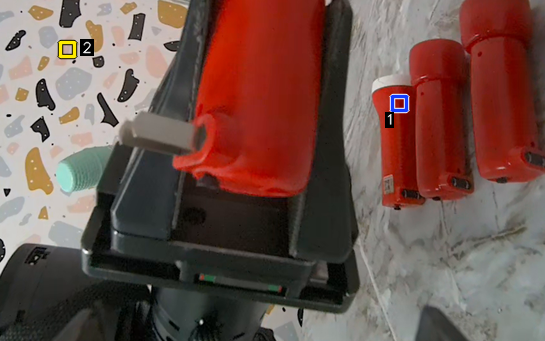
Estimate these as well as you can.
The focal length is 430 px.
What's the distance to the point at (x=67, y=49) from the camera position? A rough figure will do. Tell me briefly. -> Around 74cm.
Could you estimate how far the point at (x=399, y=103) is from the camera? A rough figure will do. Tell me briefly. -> 41cm or so.
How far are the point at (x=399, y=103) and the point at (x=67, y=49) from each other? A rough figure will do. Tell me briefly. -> It comes to 61cm.
